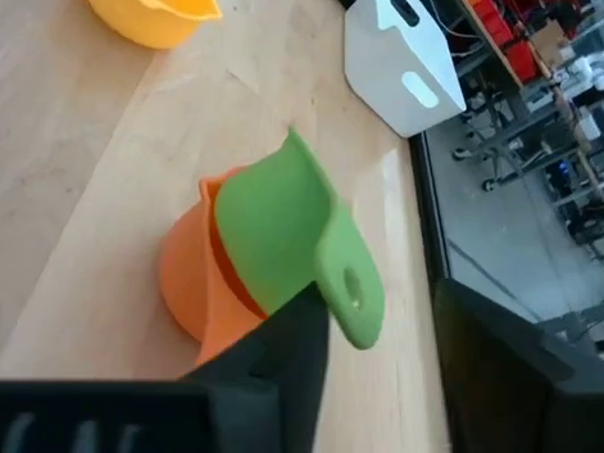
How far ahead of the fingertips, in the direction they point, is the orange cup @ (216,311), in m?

approx. 0.030 metres

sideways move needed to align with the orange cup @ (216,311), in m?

left by 0.055 metres

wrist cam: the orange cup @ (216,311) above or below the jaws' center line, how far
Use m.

down by 0.024 metres

